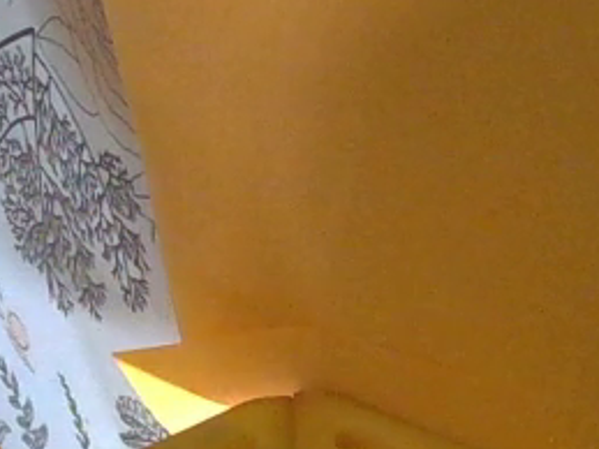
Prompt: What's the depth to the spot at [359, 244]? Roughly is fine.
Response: I'd estimate 8 cm.

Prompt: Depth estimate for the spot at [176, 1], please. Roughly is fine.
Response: Its depth is about 9 cm.

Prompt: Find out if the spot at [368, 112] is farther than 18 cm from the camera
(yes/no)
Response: no

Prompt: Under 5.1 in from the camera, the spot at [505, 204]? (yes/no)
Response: yes

